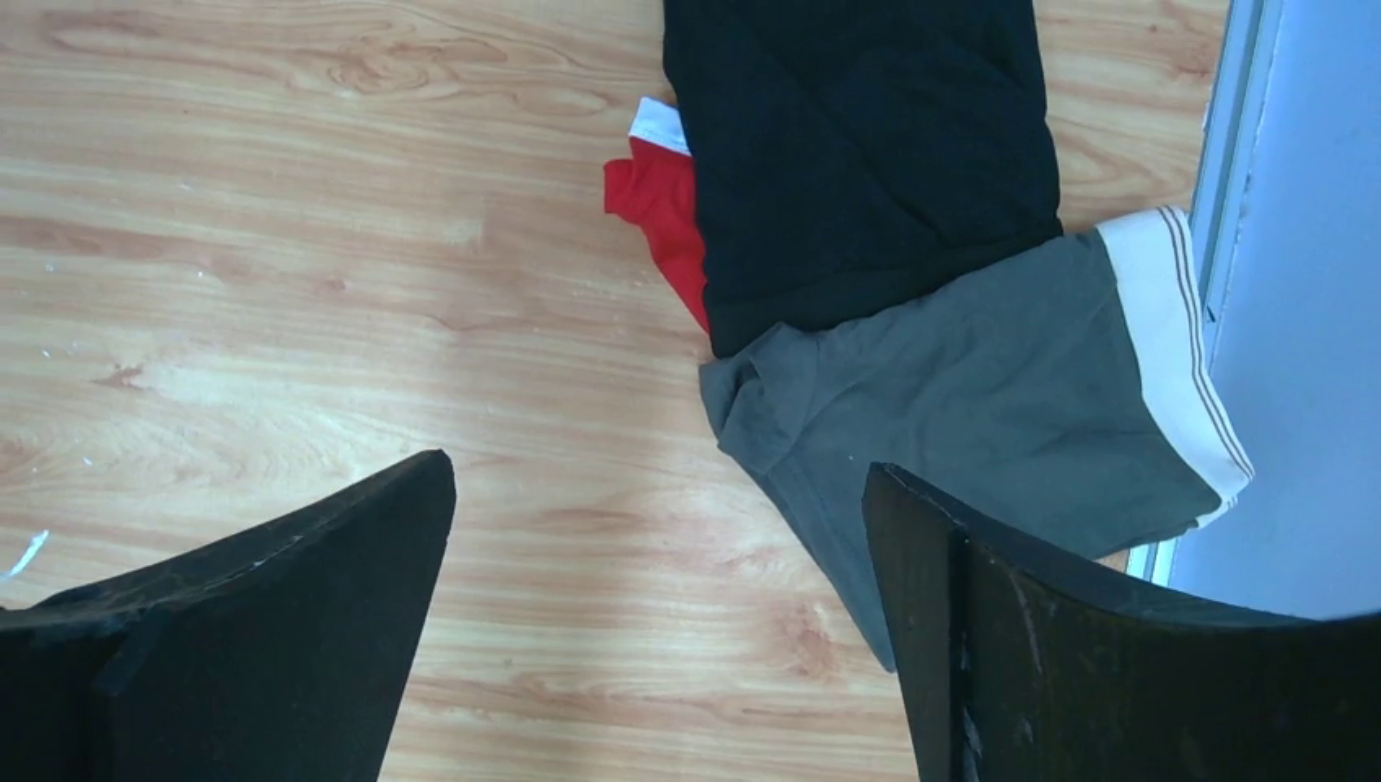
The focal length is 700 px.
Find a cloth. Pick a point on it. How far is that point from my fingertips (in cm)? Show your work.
Where the fingertips would meet: pixel (655, 472), depth: about 14.9 cm
Cloth: pixel (865, 105), depth: about 30.0 cm
Forward = object depth - fingertip depth = 30.0 - 14.9 = 15.1 cm
Right of the fingertips: about 8.4 cm
Down from the fingertips: about -13.9 cm
Total distance = sqrt(forward^2 + right^2 + down^2) = sqrt(15.1^2 + 8.4^2 + (-13.9)^2) = 22.2 cm
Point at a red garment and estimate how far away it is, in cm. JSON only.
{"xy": [648, 183], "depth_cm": 30.0}
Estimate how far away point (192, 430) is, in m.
0.33
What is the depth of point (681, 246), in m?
0.31
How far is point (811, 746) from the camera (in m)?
0.36
